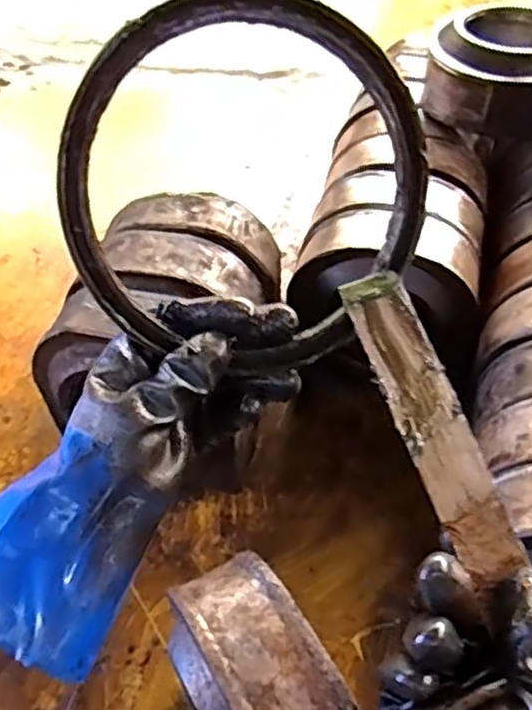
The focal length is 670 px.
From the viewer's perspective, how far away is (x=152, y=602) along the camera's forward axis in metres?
0.91

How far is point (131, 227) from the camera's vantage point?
1.03 meters

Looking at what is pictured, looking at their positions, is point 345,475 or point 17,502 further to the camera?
point 345,475

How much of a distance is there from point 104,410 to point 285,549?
0.66 metres

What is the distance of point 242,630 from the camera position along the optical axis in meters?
0.58

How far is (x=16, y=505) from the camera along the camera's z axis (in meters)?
0.36

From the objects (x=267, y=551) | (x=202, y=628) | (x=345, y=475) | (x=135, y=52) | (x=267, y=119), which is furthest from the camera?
(x=267, y=119)

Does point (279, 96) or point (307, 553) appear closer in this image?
point (307, 553)

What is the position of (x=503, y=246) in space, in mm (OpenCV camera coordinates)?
(363, -163, 1041)

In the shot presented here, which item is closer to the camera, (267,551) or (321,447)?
(267,551)

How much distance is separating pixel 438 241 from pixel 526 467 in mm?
408

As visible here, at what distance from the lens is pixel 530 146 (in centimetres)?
121.3

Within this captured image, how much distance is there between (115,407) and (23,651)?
0.438 ft

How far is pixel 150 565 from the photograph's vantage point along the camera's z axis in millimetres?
954

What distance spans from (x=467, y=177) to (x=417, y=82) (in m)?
0.29

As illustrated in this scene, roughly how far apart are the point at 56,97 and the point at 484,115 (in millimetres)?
1413

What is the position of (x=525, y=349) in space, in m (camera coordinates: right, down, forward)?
(0.331, -0.006, 0.856)

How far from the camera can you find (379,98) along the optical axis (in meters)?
0.36

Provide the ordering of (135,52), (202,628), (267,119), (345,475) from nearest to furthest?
(135,52) < (202,628) < (345,475) < (267,119)

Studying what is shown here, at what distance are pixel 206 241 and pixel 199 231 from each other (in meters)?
0.02

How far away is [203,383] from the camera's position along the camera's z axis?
0.38 metres

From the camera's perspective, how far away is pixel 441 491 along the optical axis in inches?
13.81

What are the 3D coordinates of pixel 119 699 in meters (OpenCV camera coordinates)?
(-0.187, 0.438, 0.819)
